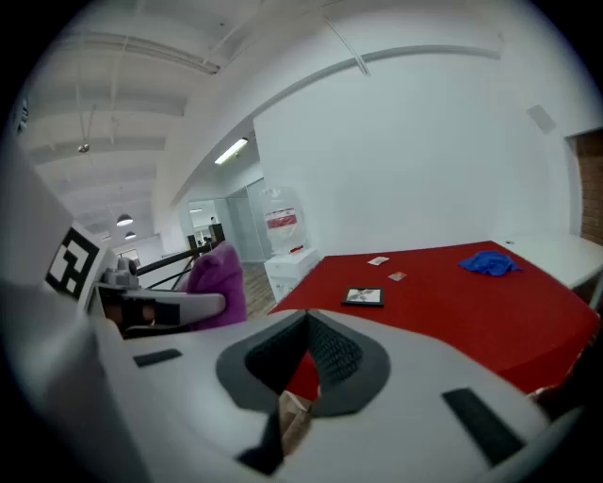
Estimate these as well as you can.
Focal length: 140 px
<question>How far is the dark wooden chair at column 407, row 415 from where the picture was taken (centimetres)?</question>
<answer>can't see any dark wooden chair</answer>
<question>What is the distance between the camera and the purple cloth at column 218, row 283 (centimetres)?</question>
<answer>~14.3 centimetres</answer>
